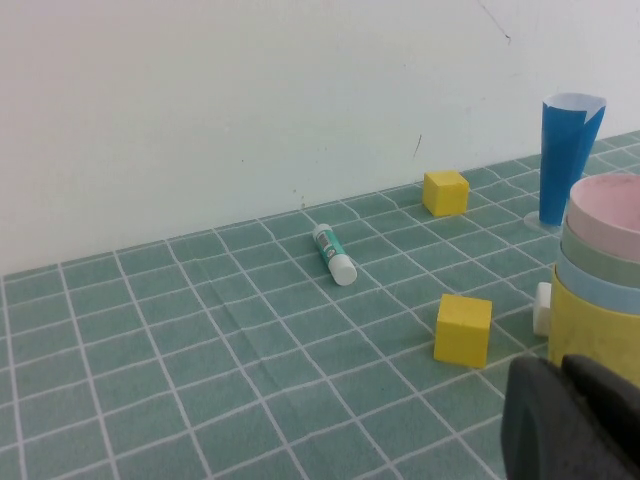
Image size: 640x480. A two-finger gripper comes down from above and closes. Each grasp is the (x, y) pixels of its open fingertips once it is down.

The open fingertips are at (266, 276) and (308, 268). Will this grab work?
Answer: No

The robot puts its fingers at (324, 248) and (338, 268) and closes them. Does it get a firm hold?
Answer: No

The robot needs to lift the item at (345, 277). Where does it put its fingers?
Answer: [[311, 261], [351, 254]]

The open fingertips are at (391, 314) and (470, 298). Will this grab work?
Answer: No

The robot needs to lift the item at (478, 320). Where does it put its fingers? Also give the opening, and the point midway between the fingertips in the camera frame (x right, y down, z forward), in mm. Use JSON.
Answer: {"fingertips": [[422, 334], [502, 348]], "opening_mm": 59, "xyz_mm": [104, 72, 456]}

